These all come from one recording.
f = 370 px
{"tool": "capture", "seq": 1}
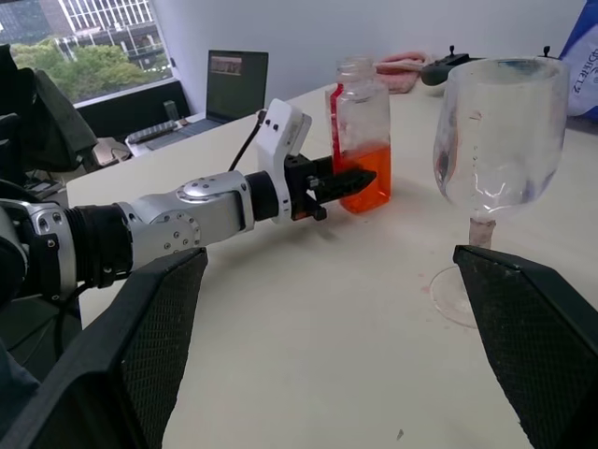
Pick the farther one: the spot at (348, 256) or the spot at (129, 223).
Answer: The spot at (348, 256).
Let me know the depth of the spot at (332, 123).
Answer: 365mm.
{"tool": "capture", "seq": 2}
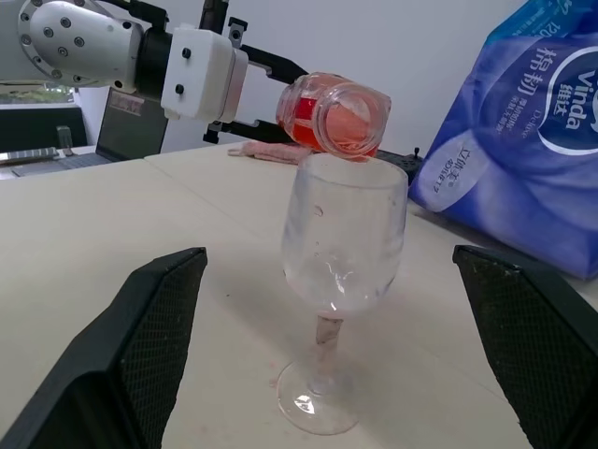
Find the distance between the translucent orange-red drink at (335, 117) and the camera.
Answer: 193mm.
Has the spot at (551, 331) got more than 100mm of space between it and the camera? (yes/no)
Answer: No.
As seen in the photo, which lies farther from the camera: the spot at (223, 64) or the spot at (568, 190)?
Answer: The spot at (568, 190).
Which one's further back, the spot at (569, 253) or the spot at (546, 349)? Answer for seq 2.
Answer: The spot at (569, 253).
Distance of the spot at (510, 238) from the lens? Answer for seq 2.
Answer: 443mm.
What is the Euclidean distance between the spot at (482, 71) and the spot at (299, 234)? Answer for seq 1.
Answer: 237mm.
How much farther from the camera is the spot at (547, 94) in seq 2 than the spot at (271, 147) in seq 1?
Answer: 108mm.
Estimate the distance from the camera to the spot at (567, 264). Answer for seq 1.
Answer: 294mm.
